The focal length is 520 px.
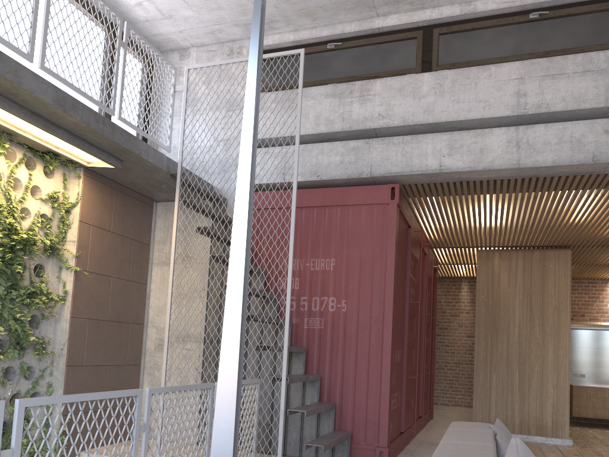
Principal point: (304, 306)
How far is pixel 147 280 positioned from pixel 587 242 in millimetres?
6834

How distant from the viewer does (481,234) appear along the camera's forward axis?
26.9 feet

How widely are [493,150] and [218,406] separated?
4.60m

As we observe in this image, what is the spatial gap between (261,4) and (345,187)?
158 inches

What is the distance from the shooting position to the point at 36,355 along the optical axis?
501 centimetres

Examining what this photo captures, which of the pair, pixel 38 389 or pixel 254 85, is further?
pixel 38 389

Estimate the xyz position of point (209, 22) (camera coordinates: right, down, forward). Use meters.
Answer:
(-1.14, -3.39, 6.23)

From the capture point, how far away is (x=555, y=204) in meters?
6.63

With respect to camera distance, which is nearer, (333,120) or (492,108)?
(492,108)

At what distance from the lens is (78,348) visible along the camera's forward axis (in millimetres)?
5474

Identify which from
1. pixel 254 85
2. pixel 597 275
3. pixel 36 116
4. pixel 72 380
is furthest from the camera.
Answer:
pixel 597 275

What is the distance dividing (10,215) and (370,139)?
376 centimetres

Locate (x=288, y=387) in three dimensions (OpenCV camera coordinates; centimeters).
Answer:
(-18, 90, 588)

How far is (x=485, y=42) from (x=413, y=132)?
1167 mm

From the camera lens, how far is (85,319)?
555 centimetres

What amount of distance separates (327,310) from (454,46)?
10.6ft

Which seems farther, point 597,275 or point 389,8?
point 597,275

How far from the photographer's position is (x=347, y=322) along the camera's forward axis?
19.2 ft

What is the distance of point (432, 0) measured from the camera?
5.62 metres

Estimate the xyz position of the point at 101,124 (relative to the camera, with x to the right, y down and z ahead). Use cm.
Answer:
(-178, -160, 457)

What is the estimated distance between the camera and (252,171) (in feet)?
6.66

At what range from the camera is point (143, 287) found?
254 inches

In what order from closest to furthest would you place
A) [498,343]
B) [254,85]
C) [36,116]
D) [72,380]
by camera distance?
1. [254,85]
2. [36,116]
3. [72,380]
4. [498,343]
